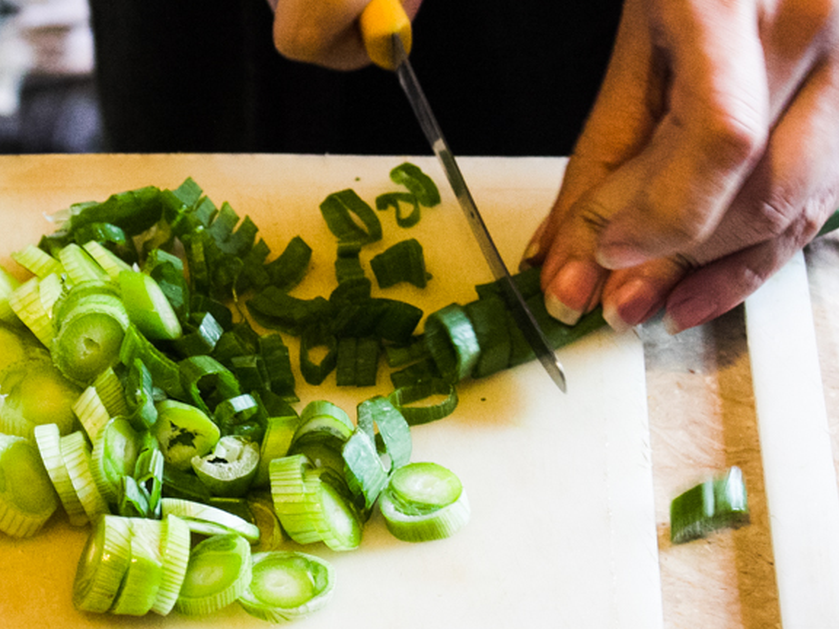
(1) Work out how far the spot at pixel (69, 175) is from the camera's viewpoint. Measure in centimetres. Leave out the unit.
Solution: 64.6
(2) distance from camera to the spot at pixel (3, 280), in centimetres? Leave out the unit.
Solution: 59.3
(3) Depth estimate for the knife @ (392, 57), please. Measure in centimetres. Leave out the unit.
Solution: 56.6
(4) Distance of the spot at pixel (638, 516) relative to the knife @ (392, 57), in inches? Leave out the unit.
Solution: 5.5
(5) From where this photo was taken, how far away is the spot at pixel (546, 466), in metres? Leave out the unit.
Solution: 0.562
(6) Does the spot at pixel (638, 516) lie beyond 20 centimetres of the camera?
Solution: yes
